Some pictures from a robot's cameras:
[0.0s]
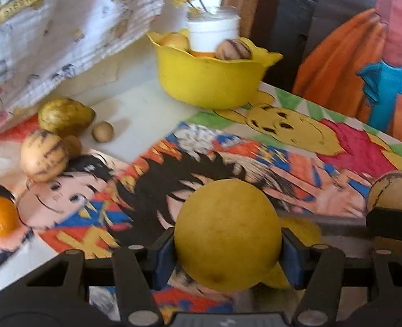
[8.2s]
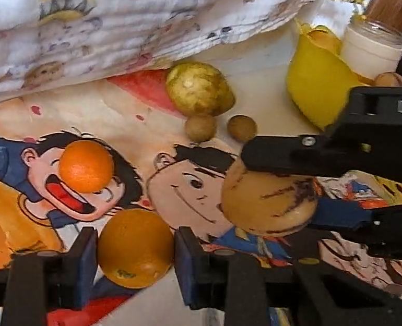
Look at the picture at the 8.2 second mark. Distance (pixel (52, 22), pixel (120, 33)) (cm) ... 6
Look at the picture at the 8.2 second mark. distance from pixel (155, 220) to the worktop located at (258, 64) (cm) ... 43
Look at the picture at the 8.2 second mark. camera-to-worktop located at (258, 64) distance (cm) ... 53
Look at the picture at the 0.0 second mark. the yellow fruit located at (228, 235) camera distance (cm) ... 12
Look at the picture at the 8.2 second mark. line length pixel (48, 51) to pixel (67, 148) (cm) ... 6
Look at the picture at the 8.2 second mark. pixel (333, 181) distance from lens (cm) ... 41
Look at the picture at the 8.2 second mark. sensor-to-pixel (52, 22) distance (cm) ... 16
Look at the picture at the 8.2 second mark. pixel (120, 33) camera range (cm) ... 22
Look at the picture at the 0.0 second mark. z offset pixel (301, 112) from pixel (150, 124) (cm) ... 12
